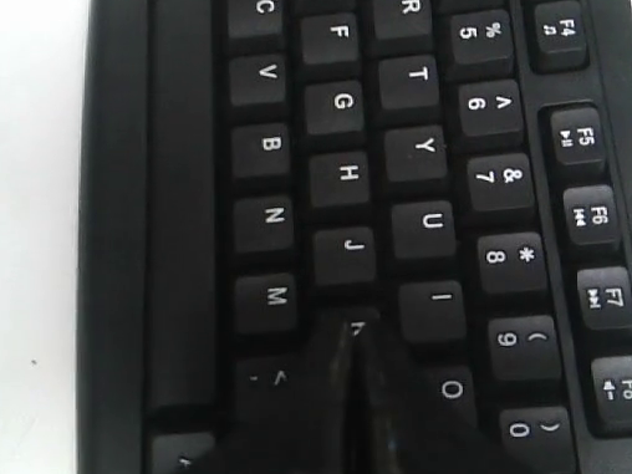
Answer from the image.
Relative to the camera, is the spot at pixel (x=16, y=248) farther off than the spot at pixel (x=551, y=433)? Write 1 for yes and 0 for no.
1
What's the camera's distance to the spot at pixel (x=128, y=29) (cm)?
The camera's distance to the spot at pixel (x=128, y=29) comes out to 17.1 cm.
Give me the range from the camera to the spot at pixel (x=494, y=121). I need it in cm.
From where the picture was taken, the spot at pixel (x=494, y=121) is about 14.7 cm away.
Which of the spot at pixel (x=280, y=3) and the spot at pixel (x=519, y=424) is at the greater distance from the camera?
Between the spot at pixel (x=280, y=3) and the spot at pixel (x=519, y=424), the one lying at greater depth is the spot at pixel (x=280, y=3).
